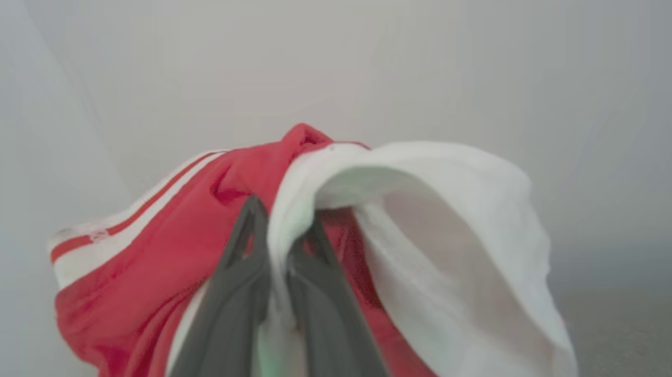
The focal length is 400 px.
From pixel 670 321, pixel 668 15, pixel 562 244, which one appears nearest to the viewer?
pixel 668 15

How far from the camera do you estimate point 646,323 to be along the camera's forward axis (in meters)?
0.48

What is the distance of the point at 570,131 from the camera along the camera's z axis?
47.9 cm

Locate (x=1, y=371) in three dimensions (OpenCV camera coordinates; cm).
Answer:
(-45.5, 25.5, 50.7)

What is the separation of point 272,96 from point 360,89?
118 millimetres

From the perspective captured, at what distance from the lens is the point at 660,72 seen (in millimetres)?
415

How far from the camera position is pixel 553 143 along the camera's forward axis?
0.49 metres

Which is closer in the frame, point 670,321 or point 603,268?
point 670,321

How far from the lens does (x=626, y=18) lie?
0.39m

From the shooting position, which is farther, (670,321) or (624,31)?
(670,321)

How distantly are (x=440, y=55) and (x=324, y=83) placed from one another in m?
0.14

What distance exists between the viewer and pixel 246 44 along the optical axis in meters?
0.47

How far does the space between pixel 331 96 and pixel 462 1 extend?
0.18 meters

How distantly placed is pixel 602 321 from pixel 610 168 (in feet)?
0.57

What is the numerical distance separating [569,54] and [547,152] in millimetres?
127

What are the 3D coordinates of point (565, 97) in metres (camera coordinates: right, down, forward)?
(0.247, -0.100, 0.451)

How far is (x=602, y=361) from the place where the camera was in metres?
0.45

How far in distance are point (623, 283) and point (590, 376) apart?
25.2 centimetres

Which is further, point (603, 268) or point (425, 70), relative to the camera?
point (603, 268)

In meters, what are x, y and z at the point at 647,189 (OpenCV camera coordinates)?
(0.370, 0.000, 0.514)

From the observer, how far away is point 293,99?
0.52 m

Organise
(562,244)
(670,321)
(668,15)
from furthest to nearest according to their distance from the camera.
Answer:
(562,244) > (670,321) > (668,15)

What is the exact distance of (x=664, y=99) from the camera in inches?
17.09
